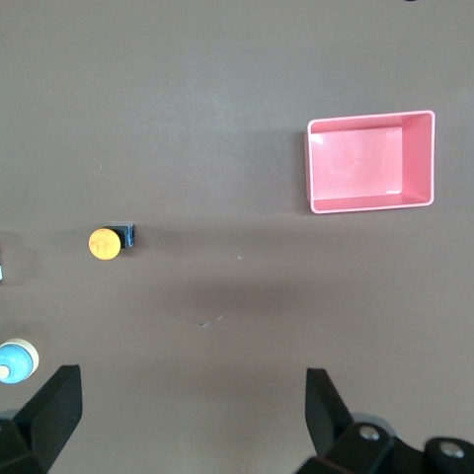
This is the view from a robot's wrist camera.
What does the yellow button measure across? No need to be exact.
Answer: 39 mm
